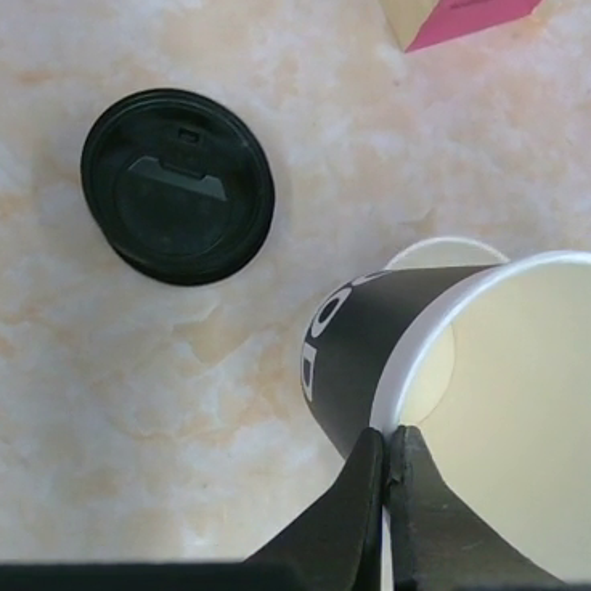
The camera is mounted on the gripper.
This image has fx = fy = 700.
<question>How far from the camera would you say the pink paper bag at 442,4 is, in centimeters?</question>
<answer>40.1 centimeters.</answer>
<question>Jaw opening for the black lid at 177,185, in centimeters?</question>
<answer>9.0 centimeters.</answer>
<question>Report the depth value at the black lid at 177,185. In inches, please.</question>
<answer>14.0 inches.</answer>
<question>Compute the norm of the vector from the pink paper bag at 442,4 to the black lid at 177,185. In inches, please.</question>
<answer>7.4 inches.</answer>
